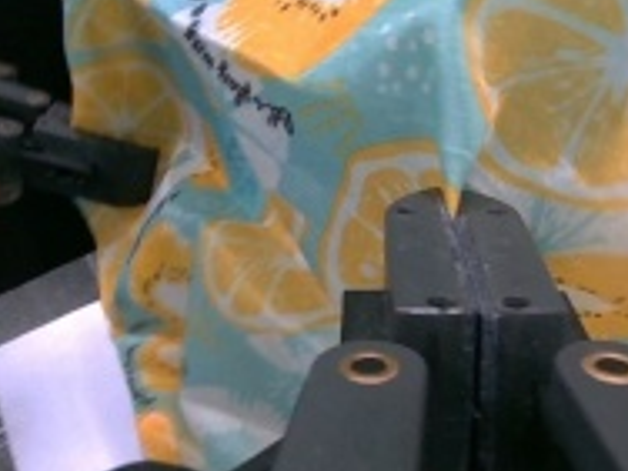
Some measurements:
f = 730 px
Question: Does the surface at (x=512, y=462) appear closer to the camera than the surface at (x=516, y=1) in this picture?
Answer: Yep

Question: Depth to the cloth seen at (x=609, y=18), please. Give it in millimetres. Digits only.
Answer: 113

